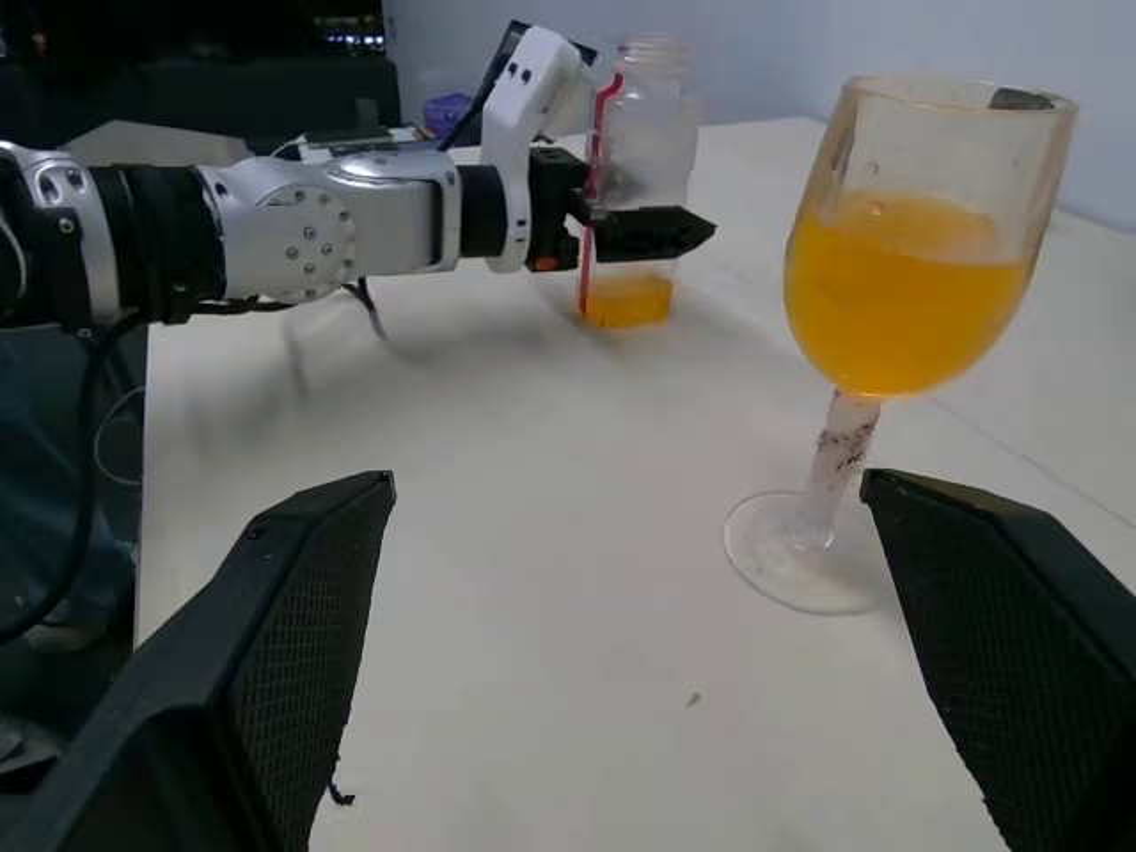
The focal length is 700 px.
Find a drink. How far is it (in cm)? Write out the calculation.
Location: (625, 297)
Endpoints: (579, 301), (670, 301)
Size in the image = 670 - 579 = 91 px
Actual size ~ 5.6 cm
Depth = focal length * actual size / size in the image = 700 * 5.6 / 91 = 43.1 cm
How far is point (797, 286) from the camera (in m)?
0.21
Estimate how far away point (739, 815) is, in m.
0.20
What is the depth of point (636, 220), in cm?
37.0
